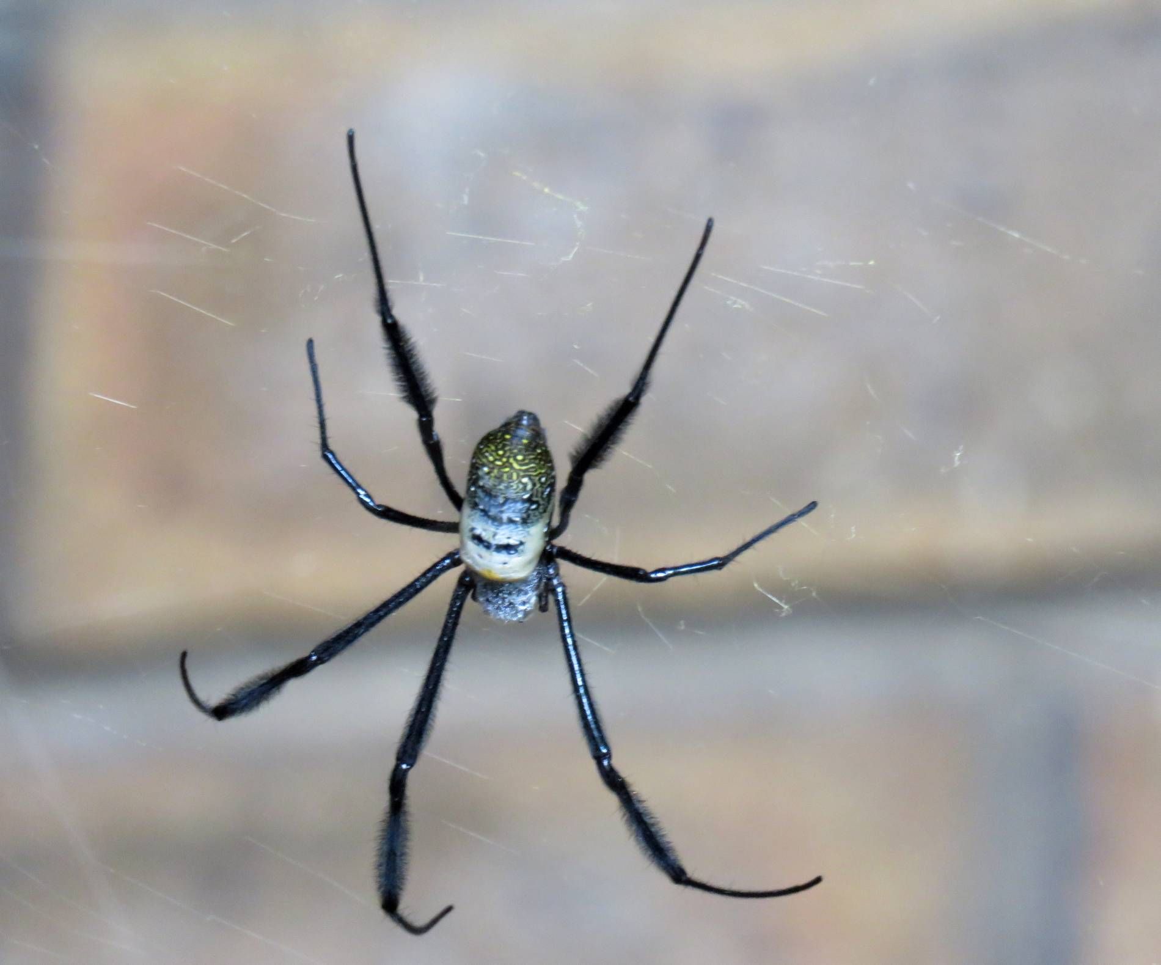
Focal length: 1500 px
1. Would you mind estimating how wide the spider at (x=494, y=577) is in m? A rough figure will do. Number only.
0.08
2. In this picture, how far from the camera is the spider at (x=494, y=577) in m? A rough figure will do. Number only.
0.18
